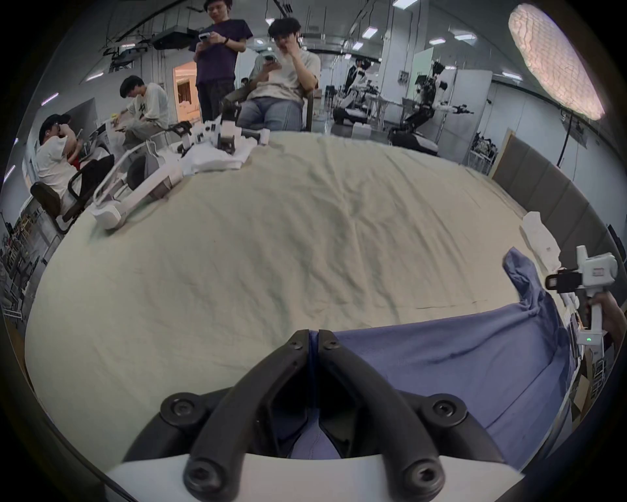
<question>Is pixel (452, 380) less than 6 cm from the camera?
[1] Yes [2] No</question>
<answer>2</answer>
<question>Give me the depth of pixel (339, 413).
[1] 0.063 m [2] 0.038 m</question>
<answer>1</answer>
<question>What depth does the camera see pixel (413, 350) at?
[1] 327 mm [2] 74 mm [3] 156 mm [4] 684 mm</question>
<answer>3</answer>
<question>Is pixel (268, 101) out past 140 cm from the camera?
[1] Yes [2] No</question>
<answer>2</answer>
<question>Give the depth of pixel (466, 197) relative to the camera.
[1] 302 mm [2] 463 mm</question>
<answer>2</answer>
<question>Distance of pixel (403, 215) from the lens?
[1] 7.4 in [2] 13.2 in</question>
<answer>2</answer>
